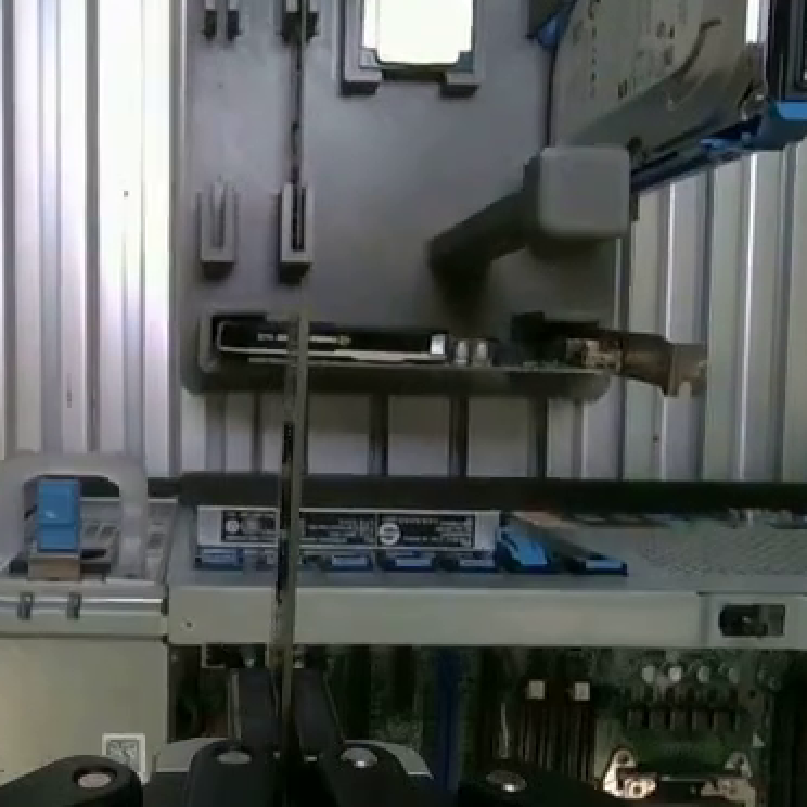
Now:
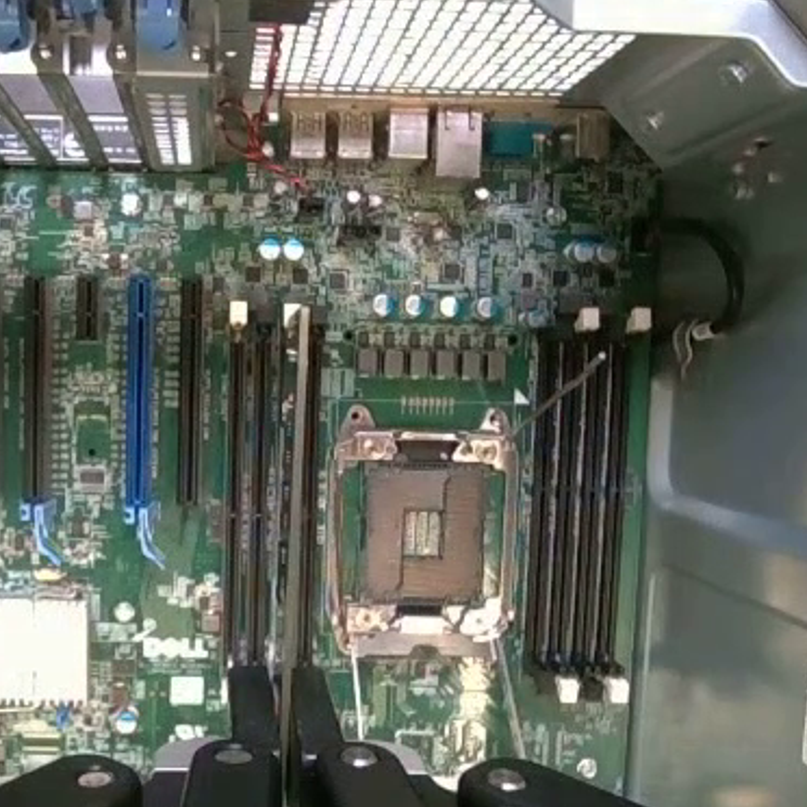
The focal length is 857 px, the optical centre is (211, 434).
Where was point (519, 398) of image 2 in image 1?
[757, 742]
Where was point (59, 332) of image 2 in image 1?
[373, 692]
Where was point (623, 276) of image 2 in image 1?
out of view
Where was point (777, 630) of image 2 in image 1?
out of view
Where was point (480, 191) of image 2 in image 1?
hidden
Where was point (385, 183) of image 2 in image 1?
hidden
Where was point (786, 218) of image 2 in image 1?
out of view
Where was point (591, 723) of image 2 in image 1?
out of view
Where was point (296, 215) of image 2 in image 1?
hidden
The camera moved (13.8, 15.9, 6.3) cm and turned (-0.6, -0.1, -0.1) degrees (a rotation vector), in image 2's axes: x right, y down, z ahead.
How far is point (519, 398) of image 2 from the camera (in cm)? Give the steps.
In image 1: (757, 742)
Lens distortion: too large to triangulate
Depth by eye: about 34.5 cm
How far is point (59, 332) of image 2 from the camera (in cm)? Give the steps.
In image 1: (373, 692)
Lens distortion: small
With the camera's turn undone = (373, 692) rotated by (0.6, 0.1, 0.1) degrees = (374, 683)
Disparity in y = 683 - 332 = 351 px
Pixels from centre = 683 - 434 = 249 px
Depth = (focal length * move down - pixels from centre * move ahead) / disparity = (857 * 15.9 - 249 * 6.3) / 351 = (13626.3 - 1568.7) / 351 = 12057.6 / 351 = 34.4 cm
